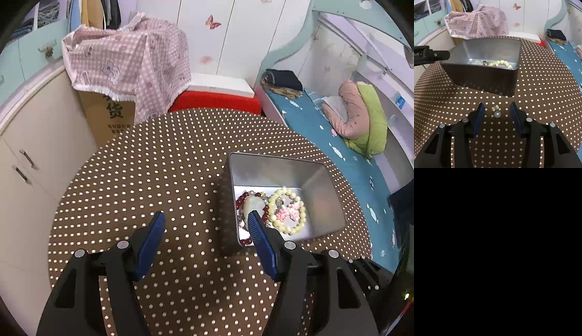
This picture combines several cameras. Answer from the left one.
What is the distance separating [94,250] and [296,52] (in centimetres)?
176.5

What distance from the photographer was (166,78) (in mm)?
801

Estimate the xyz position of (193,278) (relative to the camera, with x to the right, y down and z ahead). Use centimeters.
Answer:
(-1.5, 11.4, 14.5)

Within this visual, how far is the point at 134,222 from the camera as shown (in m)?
0.171

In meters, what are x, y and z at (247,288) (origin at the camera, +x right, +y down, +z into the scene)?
(0.045, 0.131, 0.143)

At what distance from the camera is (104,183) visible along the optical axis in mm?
192

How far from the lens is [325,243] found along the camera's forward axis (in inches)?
7.14

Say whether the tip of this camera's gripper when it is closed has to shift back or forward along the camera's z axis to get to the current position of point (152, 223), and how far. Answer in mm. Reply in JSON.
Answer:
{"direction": "back", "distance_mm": 36}

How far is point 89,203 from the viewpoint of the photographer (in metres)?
0.171

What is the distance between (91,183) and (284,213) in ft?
0.914

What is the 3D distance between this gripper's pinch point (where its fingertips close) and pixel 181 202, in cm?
7.4

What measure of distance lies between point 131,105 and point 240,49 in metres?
1.051

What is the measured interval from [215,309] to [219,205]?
129 mm

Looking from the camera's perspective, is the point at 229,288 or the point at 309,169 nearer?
the point at 229,288

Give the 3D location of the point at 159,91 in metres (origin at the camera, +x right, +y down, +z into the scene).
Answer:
(-0.214, -0.362, 0.620)

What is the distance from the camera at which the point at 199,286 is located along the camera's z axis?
0.461ft

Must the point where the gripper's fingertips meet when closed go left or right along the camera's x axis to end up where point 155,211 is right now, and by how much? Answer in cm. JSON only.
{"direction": "left", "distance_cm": 6.3}

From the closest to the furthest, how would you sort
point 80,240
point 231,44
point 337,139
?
point 80,240
point 337,139
point 231,44

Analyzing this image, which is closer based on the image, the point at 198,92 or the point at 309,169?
the point at 309,169

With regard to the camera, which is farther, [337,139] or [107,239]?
[337,139]

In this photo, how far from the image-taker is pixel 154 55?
1.751ft

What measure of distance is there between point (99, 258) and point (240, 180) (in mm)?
177

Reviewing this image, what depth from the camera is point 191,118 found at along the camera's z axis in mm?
295

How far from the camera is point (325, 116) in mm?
1110

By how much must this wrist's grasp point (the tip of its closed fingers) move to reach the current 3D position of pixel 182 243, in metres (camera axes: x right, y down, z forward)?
(-0.029, 0.044, 0.037)

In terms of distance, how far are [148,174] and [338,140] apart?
1.355 m

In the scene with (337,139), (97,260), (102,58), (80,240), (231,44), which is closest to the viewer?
(97,260)
